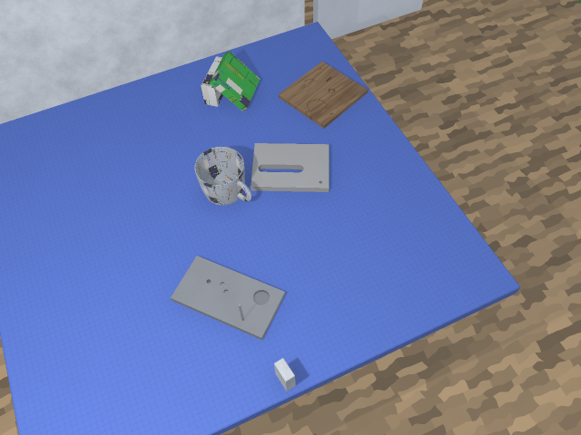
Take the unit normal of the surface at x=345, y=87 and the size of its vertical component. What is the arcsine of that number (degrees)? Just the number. 90
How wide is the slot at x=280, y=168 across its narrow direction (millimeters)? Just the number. 20
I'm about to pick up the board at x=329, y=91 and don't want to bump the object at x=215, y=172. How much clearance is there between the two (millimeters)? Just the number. 221
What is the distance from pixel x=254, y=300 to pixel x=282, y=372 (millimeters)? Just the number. 169
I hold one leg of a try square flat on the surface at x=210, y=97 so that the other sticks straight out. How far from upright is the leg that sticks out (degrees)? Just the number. 90
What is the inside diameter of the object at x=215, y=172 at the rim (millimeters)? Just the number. 94
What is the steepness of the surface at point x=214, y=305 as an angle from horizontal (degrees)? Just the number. 0
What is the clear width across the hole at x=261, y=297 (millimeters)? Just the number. 30
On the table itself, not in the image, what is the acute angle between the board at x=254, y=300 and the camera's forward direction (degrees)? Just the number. 63
